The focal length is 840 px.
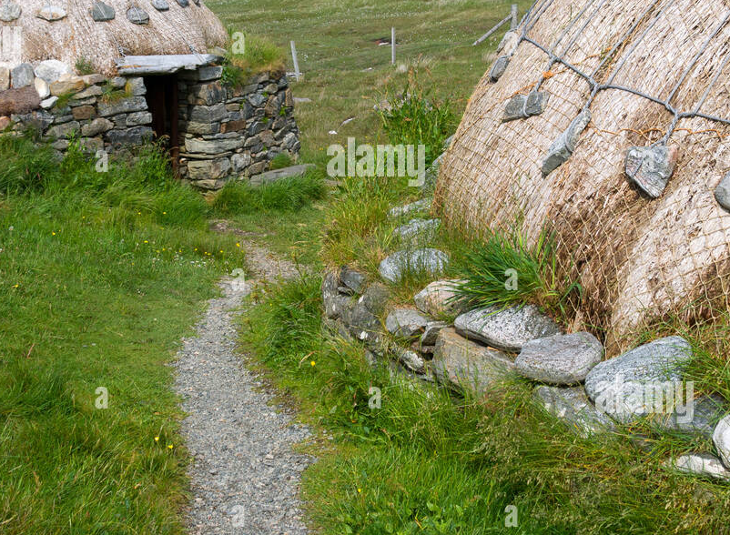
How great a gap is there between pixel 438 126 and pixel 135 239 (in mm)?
3571

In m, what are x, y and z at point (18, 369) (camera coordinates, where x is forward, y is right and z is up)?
(5.78, -2.35, -0.69)

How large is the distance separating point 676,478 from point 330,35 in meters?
31.7

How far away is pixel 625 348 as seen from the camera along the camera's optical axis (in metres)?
4.76

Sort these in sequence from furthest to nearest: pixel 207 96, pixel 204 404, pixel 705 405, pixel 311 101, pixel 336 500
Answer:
pixel 311 101 > pixel 207 96 > pixel 204 404 > pixel 336 500 > pixel 705 405

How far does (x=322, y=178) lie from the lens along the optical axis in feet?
42.8

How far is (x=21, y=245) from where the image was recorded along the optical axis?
27.6ft

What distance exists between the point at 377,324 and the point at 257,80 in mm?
7959

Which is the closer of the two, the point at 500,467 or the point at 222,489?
the point at 500,467

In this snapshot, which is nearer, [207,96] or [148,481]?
[148,481]

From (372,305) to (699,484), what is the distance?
2.89 metres

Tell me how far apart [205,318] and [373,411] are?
284 centimetres

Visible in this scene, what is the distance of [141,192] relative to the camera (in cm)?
1064

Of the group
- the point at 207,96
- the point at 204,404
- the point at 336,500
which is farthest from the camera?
the point at 207,96

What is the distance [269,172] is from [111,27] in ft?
10.6

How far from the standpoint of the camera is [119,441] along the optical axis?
5363mm

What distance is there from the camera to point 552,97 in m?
6.10

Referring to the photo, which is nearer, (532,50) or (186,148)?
(532,50)

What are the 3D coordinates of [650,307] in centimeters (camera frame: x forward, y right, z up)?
(475, 162, -23)

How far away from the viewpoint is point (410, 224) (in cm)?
691

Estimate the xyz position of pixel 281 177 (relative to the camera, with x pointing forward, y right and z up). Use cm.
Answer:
(1269, -127, 137)

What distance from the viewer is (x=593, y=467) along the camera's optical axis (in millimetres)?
4152

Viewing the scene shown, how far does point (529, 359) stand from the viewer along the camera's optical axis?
488cm
